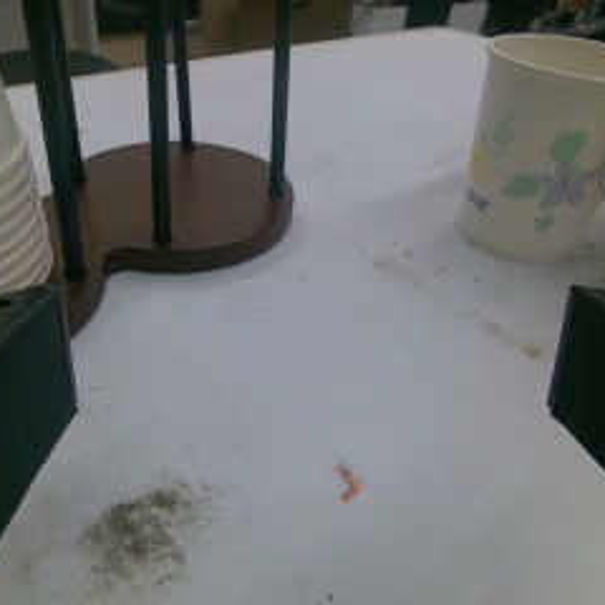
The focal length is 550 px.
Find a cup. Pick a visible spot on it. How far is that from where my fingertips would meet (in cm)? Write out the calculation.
Where the fingertips would meet: pixel (309, 338), depth ≈ 11.4 cm
Cup: pixel (576, 94), depth ≈ 19.2 cm
Forward = object depth - fingertip depth = 19.2 - 11.4 = 7.8 cm
Right of the fingertips ≈ 10.1 cm
Down from the fingertips ≈ -8.1 cm
Distance = sqrt(forward^2 + right^2 + down^2) = sqrt(7.8^2 + 10.1^2 + (-8.1)^2) = 15.1 cm
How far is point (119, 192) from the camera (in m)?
0.244
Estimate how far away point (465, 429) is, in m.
0.163
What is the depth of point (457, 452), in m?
0.156
